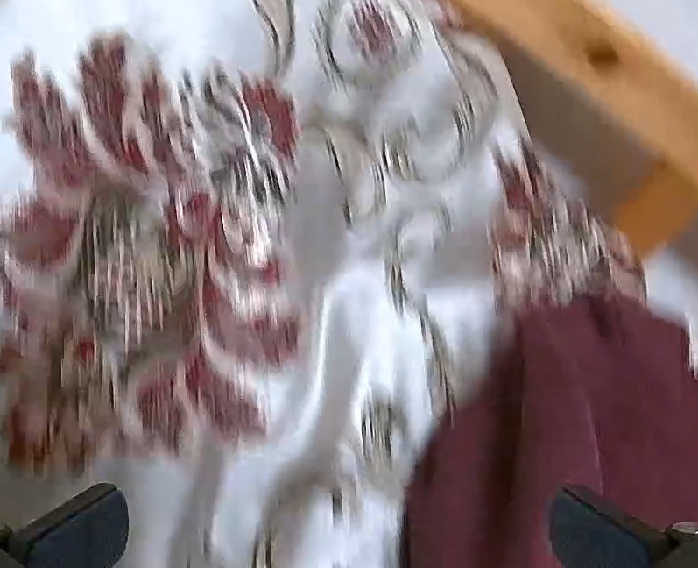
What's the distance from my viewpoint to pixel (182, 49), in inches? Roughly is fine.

10 in

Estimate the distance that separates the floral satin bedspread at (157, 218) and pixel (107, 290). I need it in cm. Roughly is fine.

4 cm

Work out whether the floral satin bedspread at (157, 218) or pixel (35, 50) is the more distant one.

the floral satin bedspread at (157, 218)

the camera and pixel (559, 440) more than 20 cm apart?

yes

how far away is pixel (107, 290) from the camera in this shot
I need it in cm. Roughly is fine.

22 cm

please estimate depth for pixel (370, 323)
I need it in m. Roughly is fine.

0.31 m

